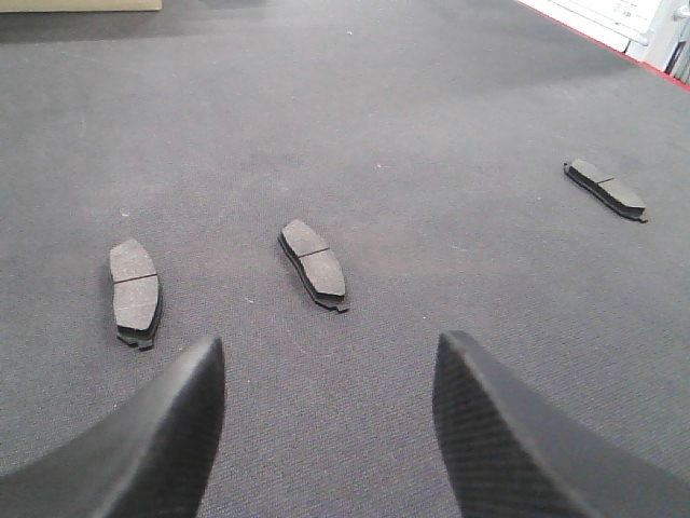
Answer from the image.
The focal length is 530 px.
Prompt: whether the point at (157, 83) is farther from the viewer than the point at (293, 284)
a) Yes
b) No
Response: a

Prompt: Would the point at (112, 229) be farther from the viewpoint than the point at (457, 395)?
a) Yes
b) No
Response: a

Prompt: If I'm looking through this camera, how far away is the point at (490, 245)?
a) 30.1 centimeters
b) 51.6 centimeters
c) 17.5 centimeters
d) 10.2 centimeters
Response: b

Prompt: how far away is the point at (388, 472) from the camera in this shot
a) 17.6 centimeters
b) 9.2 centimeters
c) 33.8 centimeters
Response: c

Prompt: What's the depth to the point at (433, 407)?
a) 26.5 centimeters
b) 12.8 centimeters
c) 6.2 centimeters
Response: b

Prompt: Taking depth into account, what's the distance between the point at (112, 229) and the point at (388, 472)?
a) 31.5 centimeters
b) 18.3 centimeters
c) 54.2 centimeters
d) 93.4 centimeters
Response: a

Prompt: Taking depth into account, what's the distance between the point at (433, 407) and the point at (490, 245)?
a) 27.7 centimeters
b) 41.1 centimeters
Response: b

